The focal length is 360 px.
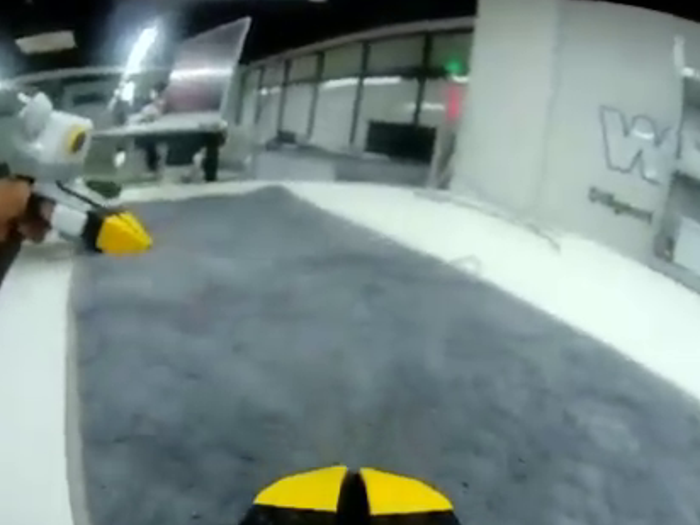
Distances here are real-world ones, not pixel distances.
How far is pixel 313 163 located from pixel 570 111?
198.6 cm

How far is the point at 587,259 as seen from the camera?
610 mm

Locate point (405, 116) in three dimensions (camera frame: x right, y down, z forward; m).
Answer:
(0.649, -1.734, 3.971)

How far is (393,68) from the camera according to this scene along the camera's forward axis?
3979 millimetres

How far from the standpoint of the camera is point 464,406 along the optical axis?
0.156 m

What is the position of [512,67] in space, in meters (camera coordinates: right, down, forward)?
(1.257, -1.565, 2.317)

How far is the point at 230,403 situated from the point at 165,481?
0.048m

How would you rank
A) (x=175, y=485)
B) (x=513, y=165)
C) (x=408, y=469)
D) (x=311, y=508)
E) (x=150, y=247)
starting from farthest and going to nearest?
1. (x=513, y=165)
2. (x=150, y=247)
3. (x=408, y=469)
4. (x=175, y=485)
5. (x=311, y=508)

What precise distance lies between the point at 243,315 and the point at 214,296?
1.32 inches

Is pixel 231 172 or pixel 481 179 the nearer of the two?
pixel 481 179

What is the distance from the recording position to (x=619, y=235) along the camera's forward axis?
2.066 meters

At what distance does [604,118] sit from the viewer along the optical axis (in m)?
2.014

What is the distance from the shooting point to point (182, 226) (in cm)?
37.7

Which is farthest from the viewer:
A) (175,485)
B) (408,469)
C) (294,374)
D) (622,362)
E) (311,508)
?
(622,362)

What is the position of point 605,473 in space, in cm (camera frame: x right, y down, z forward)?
(12.2, 9.3, 11.4)

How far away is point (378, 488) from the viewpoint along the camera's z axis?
87mm

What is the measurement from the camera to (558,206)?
7.879 feet

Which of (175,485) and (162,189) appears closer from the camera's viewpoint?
(175,485)

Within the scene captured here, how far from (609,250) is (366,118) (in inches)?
159.22

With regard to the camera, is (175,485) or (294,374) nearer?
(175,485)

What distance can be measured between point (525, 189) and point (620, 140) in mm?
883

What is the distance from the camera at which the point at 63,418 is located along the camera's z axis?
0.105 m

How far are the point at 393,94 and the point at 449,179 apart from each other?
71.29 inches
